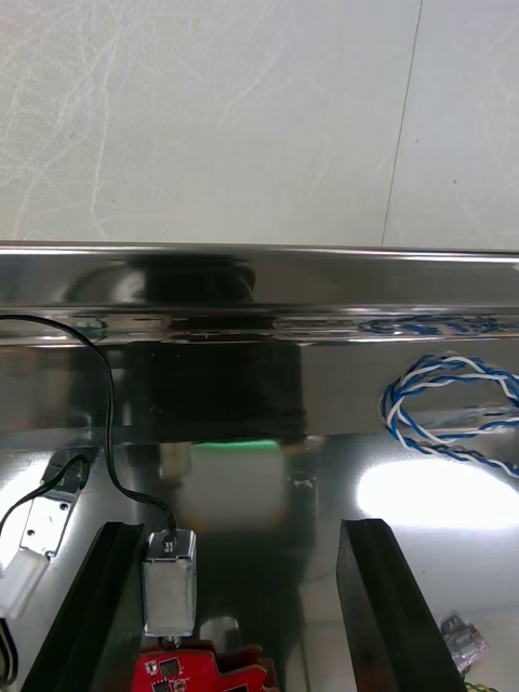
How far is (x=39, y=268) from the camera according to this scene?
7.5 cm

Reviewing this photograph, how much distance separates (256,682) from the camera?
0.149m

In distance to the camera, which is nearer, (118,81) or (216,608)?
(118,81)

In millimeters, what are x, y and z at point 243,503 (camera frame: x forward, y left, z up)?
(132, 2, -52)

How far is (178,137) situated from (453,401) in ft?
0.363

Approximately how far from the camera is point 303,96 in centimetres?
10.3

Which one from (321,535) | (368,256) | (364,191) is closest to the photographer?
(368,256)

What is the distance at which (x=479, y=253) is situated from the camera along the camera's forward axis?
0.087 meters

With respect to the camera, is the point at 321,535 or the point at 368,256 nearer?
the point at 368,256

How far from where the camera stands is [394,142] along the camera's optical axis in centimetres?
10.9

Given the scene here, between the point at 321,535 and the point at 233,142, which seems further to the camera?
the point at 321,535

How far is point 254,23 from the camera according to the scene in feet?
0.318

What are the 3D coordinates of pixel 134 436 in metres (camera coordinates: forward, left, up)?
(0.120, 0.032, -0.028)

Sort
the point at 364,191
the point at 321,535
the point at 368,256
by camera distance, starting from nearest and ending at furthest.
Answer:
the point at 368,256
the point at 364,191
the point at 321,535

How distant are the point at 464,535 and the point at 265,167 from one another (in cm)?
14.3

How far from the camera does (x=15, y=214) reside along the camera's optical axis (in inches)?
3.98

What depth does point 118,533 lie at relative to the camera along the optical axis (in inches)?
3.91

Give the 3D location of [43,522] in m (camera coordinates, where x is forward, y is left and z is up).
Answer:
(0.110, 0.054, -0.049)

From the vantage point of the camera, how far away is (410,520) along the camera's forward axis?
0.145m

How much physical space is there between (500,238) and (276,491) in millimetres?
100

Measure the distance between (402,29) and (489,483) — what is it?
141mm

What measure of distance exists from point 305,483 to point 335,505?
14mm

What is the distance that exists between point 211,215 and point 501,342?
9.6 cm
